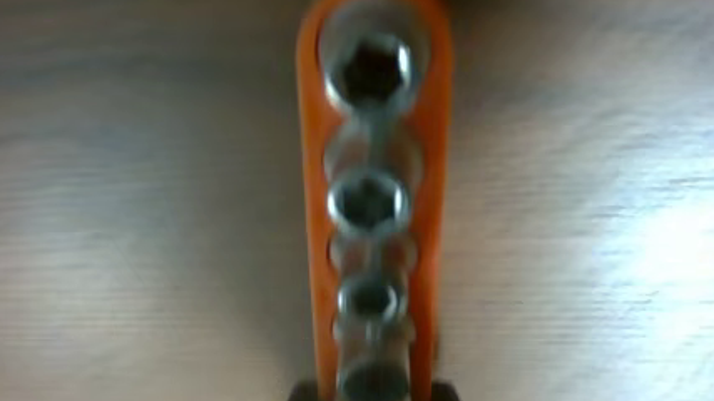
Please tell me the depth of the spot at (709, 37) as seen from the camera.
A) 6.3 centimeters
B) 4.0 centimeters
A) 6.3 centimeters
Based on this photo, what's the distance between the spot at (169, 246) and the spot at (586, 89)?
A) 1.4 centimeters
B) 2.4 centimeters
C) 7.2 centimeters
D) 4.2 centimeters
C) 7.2 centimeters
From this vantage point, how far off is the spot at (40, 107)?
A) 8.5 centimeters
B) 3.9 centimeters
A) 8.5 centimeters
